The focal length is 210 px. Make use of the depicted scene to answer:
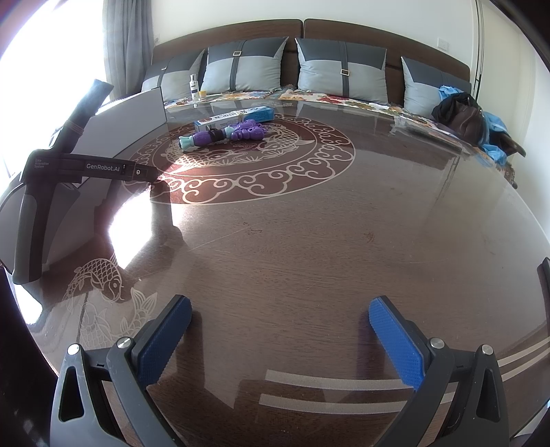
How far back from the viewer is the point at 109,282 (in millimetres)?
121

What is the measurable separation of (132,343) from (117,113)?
43.3cm

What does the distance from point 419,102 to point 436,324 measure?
1400 mm

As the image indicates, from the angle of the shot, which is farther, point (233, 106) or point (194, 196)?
point (233, 106)

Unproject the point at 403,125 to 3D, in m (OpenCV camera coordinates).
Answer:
(0.297, -0.261, 0.387)

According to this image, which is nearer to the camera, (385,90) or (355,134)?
(355,134)

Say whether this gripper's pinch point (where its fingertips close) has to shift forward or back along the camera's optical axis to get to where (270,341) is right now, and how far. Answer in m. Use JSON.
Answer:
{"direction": "back", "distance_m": 0.027}

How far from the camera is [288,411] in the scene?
0.246 feet

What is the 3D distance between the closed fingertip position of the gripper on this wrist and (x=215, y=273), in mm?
43

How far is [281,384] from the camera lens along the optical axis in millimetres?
85

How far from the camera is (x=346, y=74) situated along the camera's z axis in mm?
919

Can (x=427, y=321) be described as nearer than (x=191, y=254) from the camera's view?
Yes

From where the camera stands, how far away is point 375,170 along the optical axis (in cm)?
22.6

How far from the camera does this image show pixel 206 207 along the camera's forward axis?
0.586 feet

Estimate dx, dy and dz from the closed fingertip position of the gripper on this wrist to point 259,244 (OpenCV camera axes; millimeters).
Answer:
(-14, -30, 19)

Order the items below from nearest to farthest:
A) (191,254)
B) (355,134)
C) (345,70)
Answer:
1. (191,254)
2. (355,134)
3. (345,70)

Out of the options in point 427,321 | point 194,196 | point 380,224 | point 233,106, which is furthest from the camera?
point 233,106

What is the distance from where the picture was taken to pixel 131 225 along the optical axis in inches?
6.45

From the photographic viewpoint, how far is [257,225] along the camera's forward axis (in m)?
0.16

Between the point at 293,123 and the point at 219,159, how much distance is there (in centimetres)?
18.1

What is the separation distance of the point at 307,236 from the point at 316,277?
0.117 feet

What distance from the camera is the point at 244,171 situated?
0.22 metres

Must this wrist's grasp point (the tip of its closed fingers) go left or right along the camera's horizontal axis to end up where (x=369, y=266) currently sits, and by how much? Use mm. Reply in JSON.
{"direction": "right", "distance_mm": 61}

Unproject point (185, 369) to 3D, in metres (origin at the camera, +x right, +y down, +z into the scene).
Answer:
(-0.049, 0.071, 0.088)

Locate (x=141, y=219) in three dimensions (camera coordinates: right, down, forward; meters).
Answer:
(-0.130, -0.016, 0.170)

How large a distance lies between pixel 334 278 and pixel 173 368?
11.0cm

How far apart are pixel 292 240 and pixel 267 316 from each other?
0.194ft
